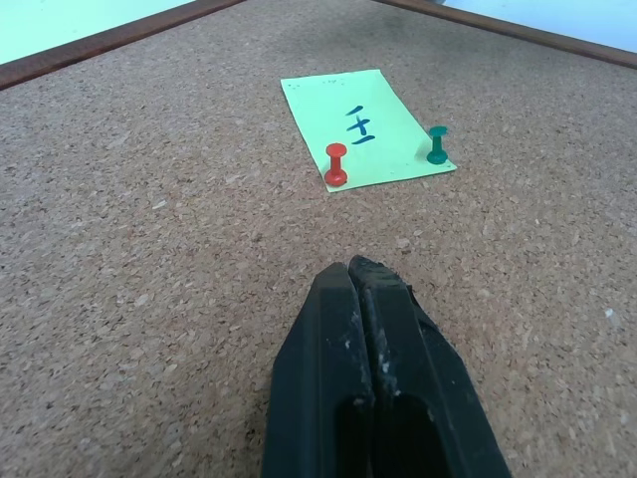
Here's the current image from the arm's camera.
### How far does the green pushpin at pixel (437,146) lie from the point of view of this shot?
~147 millimeters

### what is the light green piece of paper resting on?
a brown cork board

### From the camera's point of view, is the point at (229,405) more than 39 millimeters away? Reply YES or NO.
YES

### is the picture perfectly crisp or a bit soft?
a bit soft

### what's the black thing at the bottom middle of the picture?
it's the robot gripper's two fingers, closed together.

